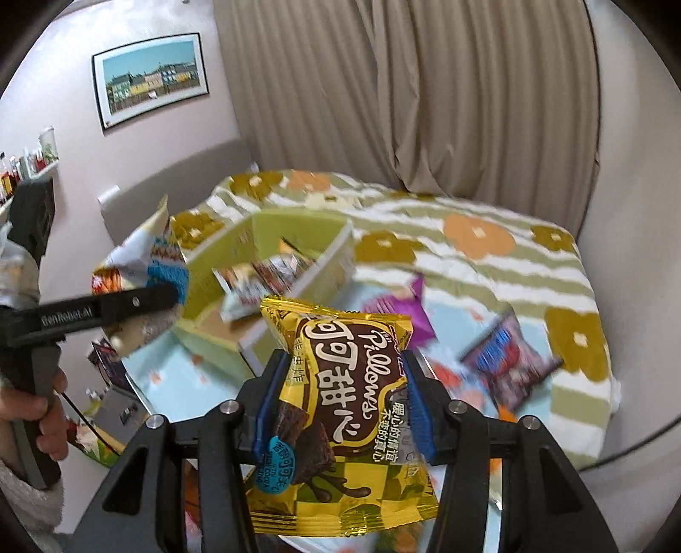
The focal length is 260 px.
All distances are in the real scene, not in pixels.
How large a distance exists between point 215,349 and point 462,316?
39.0 centimetres

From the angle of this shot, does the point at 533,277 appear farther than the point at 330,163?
No

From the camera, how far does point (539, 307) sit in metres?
0.604

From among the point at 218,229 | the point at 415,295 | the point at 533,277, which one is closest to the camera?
the point at 415,295

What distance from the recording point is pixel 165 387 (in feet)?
1.193

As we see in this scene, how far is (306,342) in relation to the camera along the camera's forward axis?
0.105 m

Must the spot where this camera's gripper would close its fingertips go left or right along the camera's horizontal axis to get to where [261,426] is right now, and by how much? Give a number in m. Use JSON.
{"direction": "left", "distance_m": 0.025}

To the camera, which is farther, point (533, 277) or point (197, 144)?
point (197, 144)

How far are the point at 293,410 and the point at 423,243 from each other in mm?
891

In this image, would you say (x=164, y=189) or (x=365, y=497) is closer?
(x=365, y=497)

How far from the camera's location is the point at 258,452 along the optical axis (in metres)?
0.063

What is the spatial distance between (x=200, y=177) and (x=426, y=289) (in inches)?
53.65

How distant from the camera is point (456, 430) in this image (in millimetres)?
66

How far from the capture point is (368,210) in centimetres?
115.2

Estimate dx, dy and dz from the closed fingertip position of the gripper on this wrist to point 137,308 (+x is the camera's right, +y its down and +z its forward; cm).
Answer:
(-14.1, -2.4, 1.1)

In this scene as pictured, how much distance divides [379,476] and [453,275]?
770 millimetres

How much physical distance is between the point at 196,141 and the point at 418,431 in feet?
5.772

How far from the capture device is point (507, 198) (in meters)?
1.128

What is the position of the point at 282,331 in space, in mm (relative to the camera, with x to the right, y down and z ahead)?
(-28, 20, 123)

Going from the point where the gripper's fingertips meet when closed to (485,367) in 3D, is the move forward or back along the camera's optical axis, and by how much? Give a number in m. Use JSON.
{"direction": "forward", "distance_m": 0.156}

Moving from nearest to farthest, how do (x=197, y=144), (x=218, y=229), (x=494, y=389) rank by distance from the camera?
(x=494, y=389) < (x=218, y=229) < (x=197, y=144)

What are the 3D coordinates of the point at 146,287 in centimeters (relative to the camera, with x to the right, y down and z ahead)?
(-13.7, -0.2, 14.7)

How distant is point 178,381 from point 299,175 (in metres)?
1.281

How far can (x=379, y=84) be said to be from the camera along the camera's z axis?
95.3 centimetres

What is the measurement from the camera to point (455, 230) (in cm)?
91.4

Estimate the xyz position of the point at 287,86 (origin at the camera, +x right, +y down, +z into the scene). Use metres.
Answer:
(-0.318, -1.205, 1.185)

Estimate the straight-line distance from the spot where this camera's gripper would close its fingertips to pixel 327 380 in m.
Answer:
0.036
